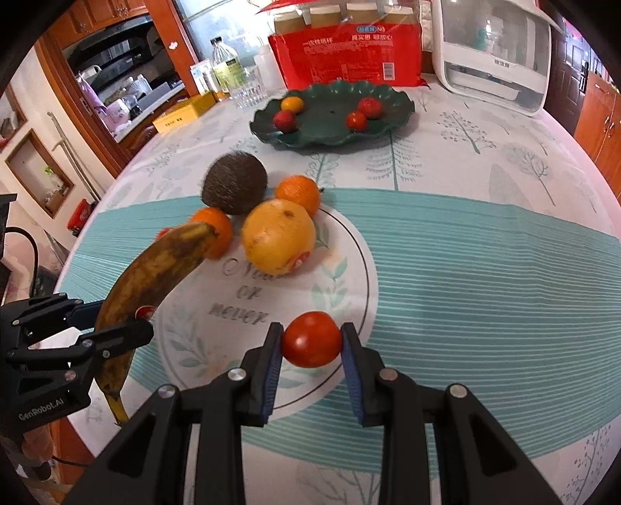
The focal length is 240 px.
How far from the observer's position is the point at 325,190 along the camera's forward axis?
0.735 ft

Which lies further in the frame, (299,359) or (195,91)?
(195,91)

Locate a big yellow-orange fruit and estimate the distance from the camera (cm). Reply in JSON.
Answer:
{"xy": [278, 236], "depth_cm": 14.7}

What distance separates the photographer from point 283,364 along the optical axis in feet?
0.493

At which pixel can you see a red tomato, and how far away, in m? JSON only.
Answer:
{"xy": [311, 339], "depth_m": 0.104}

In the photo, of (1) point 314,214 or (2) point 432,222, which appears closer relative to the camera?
(2) point 432,222

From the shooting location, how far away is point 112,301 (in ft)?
0.360

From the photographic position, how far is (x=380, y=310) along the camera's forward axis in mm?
155

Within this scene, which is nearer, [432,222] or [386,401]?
[386,401]

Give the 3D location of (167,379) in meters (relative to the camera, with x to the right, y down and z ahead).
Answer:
(-0.122, 0.095, 0.158)

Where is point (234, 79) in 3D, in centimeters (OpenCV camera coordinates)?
(-20.2, -49.1, 45.0)

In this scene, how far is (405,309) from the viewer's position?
15.2 cm

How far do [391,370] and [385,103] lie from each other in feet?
1.191

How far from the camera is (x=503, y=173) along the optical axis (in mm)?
192

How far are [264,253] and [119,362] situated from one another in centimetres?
12.5

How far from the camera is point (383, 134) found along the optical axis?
25.8cm

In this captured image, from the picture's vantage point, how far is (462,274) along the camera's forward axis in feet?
0.503

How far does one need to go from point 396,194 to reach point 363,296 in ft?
0.351

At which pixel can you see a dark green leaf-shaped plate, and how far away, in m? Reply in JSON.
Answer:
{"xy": [388, 127], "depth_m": 0.225}
